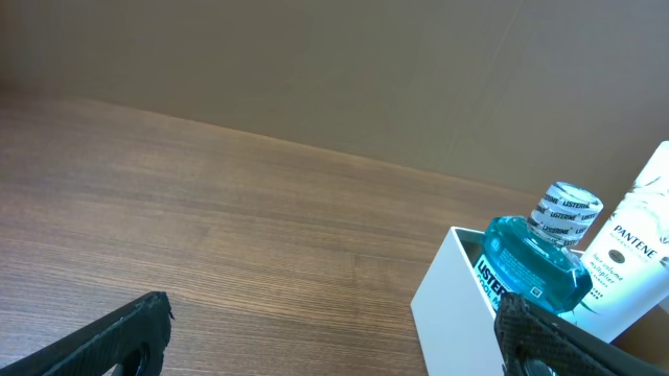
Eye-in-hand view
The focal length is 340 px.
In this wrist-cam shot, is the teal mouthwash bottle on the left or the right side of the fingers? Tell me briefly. Right, no doubt.
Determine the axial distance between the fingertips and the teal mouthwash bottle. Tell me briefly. That'd be 11.4cm.
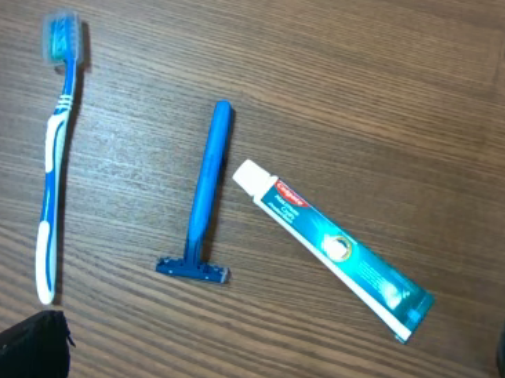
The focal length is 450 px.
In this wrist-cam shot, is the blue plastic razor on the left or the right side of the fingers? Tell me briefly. Left, no doubt.
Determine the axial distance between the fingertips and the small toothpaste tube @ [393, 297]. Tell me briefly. That'd be 13.8cm.
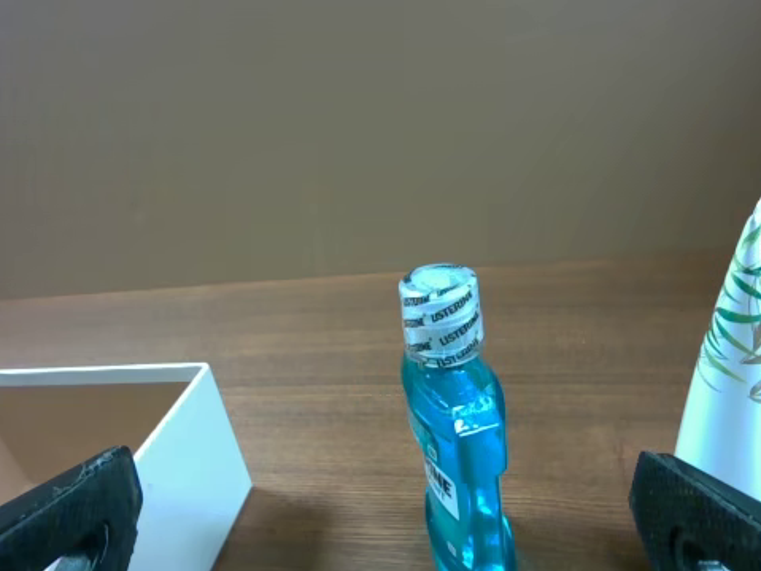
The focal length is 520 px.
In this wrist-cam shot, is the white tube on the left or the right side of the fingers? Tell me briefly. Right, no doubt.
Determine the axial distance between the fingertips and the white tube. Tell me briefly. That'd be 6.4cm.
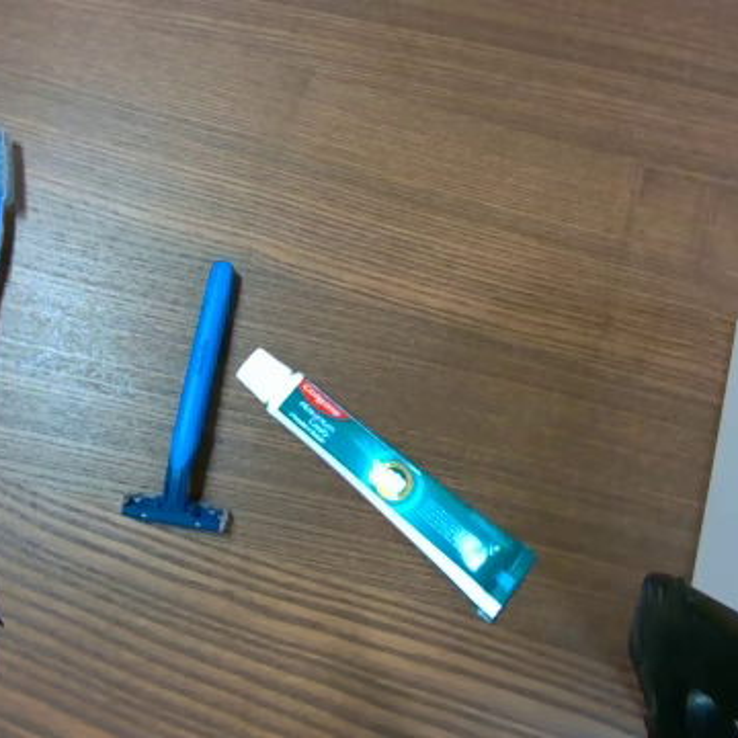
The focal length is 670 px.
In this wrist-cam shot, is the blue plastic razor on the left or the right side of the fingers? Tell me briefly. Left, no doubt.
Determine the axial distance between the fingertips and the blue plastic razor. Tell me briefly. That'd be 14.5cm.
